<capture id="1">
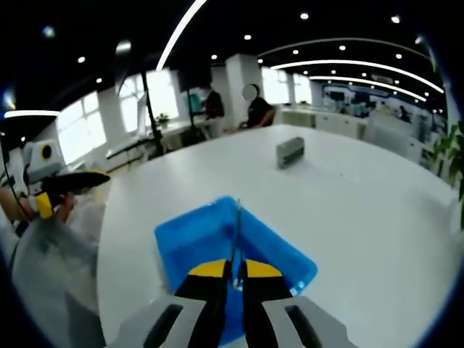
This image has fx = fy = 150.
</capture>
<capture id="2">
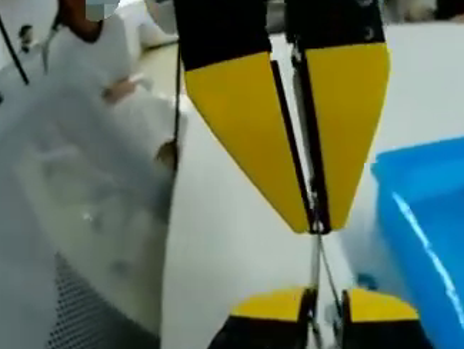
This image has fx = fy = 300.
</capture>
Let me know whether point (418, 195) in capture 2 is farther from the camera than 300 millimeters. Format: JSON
{"result": false}
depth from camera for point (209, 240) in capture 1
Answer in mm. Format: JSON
{"result_mm": 221}
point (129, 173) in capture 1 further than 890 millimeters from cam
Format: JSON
{"result": false}
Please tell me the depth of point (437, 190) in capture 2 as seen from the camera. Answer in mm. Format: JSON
{"result_mm": 193}
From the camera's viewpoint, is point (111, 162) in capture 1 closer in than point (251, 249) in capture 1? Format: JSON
{"result": false}
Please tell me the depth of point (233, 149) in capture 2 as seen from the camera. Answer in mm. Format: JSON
{"result_mm": 70}
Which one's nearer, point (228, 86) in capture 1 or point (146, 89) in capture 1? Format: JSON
{"result": "point (146, 89) in capture 1"}
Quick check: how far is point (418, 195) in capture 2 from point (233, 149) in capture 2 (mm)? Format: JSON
{"result_mm": 187}
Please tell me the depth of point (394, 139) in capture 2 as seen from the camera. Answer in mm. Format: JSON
{"result_mm": 272}
